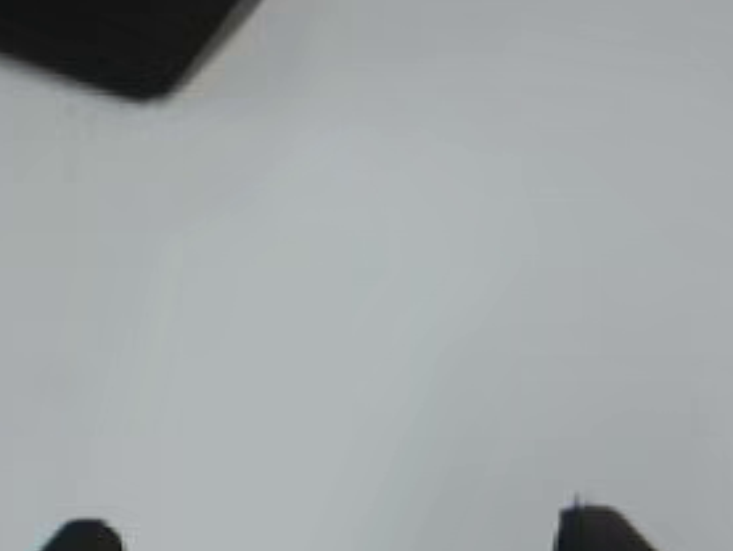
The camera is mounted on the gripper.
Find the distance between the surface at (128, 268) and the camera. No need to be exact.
About 40 centimetres.
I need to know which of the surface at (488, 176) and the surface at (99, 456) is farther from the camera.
The surface at (488, 176) is more distant.
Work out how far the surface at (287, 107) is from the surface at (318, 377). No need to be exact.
About 11 centimetres, straight-line.
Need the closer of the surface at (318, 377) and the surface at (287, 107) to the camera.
The surface at (318, 377), I think.
